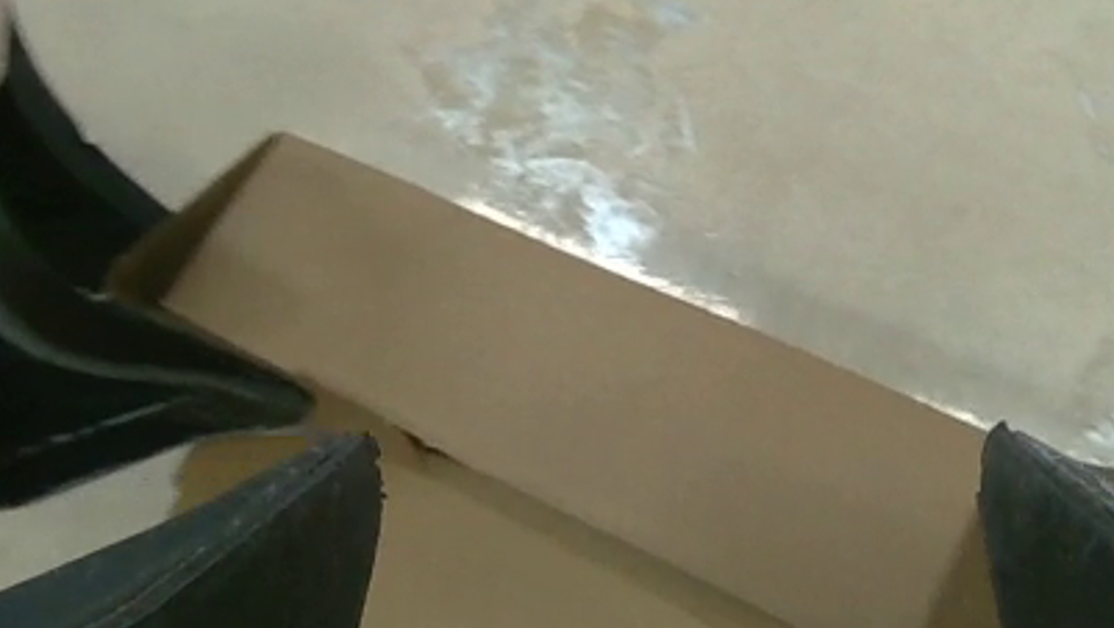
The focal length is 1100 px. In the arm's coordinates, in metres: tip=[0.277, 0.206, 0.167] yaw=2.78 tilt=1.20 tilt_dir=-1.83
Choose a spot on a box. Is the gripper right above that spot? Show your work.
Box: at (737, 504)
Where the gripper would land: (751, 506)
Offset right in the picture ≈ -0.002 m
Offset up in the picture ≈ 0.000 m
Picture right, in the arm's axes = (cos(yaw), sin(yaw)) = (cos(2.78), sin(2.78)) = (-0.935, 0.354)
Picture up, in the arm's axes = (-sin(yaw), cos(yaw)) = (-0.354, -0.935)
Move = offset right * picture right + offset up * picture up = -0.002 * (-0.935, 0.354) + 0.000 * (-0.354, -0.935) = (0.002, -0.001) m
Goal = tip + move = (0.277, 0.206) + (0.002, -0.001) = (0.279, 0.205) m
Length of the move = sqrt(0.002^2 + (-0.001)^2) = 0.002 m
Lined up (within 0.02 m)? 0.002 < 0.02, so yes
